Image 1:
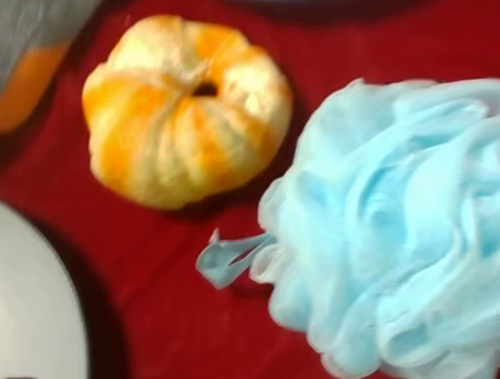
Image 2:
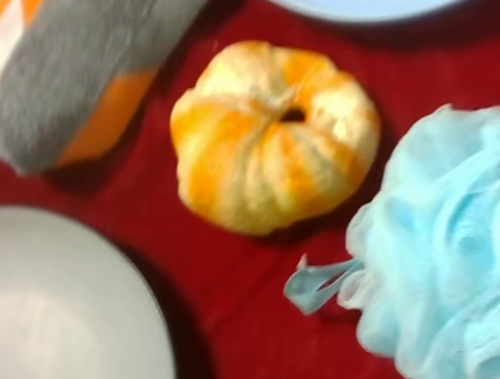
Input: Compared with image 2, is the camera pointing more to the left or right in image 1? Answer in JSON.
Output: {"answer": "right"}
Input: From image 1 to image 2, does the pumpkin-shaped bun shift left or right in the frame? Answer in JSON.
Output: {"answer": "right"}
